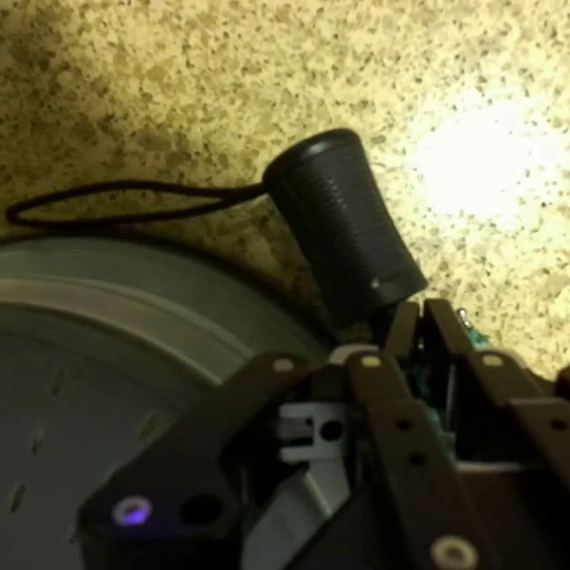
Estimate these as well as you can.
Is the black ribbed handle too wide for the fingers, given they open to 1 centimeter? Reply YES or NO.
YES

Getting the grey disc to the black ribbed handle means moving it which way on screen, right or left?
Right

Moving the grey disc toward the black ribbed handle: up or down, as seen in the picture?
Up

